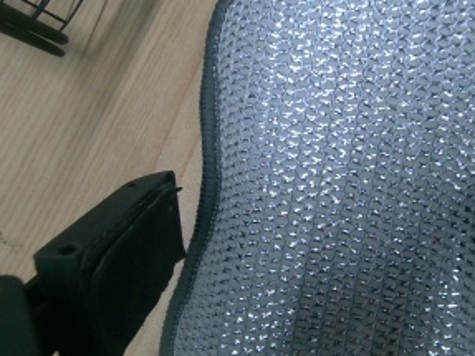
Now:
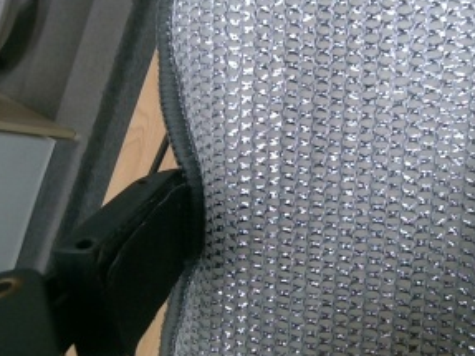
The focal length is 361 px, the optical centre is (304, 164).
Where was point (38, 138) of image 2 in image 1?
out of view
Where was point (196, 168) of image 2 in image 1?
moved
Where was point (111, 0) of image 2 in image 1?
out of view
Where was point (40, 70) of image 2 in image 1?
out of view
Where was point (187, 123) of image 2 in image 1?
moved
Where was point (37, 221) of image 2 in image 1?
out of view
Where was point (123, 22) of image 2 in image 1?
out of view
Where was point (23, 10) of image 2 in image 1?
out of view
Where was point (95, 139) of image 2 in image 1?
out of view
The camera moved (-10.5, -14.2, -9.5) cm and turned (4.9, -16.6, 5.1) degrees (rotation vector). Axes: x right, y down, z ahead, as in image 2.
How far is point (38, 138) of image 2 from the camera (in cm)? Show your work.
Match in image 1: out of view, so can't triangulate
Estimated depth ≈ 112.4 cm
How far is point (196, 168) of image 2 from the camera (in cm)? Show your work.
Match in image 1: it moved, so can't triangulate
Estimated depth ≈ 8.3 cm
